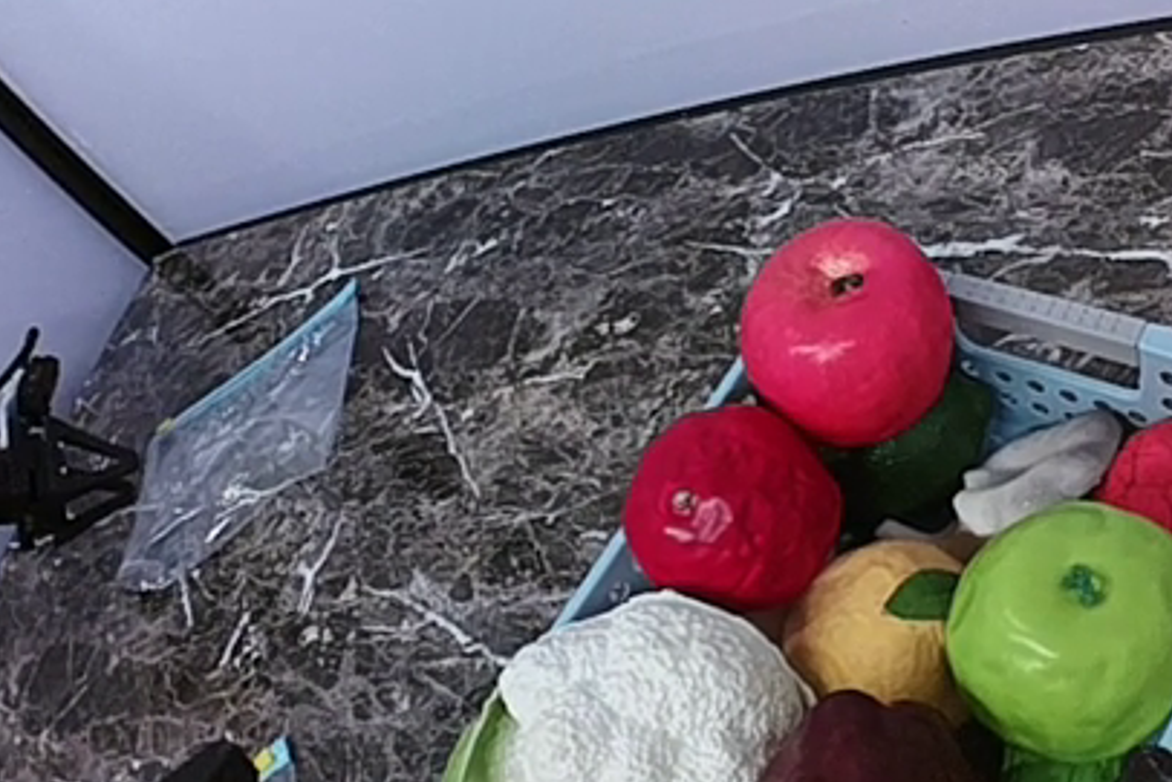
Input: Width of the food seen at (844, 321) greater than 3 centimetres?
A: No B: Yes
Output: B
